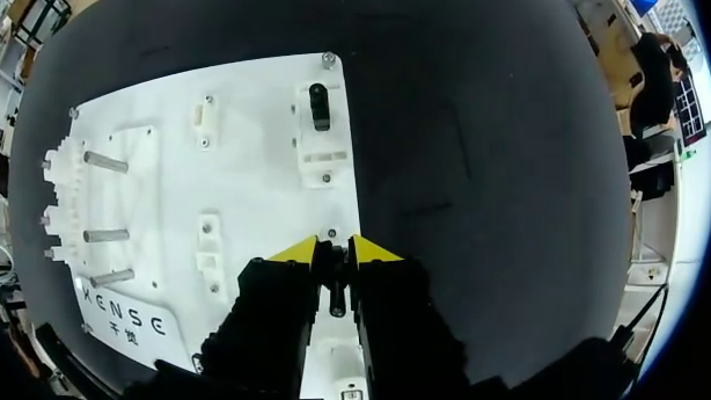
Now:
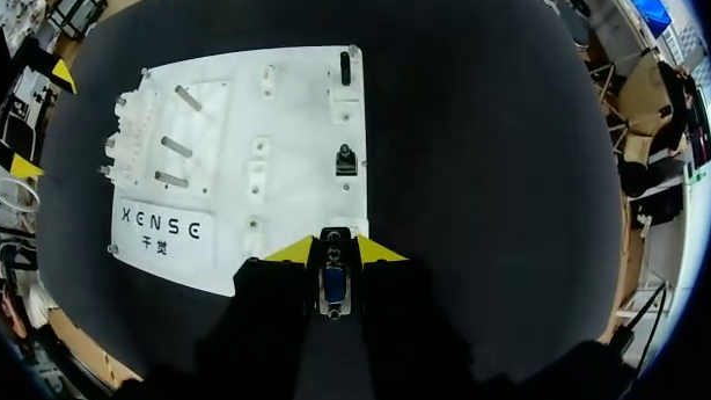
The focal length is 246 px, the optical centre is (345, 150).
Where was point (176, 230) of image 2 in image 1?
[139, 322]
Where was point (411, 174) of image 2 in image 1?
[423, 247]
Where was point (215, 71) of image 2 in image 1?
[142, 107]
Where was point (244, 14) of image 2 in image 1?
[179, 17]
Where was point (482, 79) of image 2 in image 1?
[504, 92]
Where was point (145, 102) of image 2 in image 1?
[71, 160]
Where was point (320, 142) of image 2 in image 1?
[290, 218]
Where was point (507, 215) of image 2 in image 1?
[531, 266]
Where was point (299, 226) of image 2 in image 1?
hidden
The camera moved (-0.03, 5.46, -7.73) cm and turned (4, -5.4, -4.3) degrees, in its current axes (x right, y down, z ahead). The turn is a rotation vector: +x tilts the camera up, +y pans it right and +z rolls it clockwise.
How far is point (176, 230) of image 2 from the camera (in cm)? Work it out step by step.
Match in image 1: (139, 322)
Lens distortion: too large to triangulate
Depth by eye: about 18.6 cm
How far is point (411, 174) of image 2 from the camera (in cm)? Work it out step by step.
Match in image 1: (423, 247)
Lens distortion: too large to triangulate
Depth by eye: about 21.1 cm
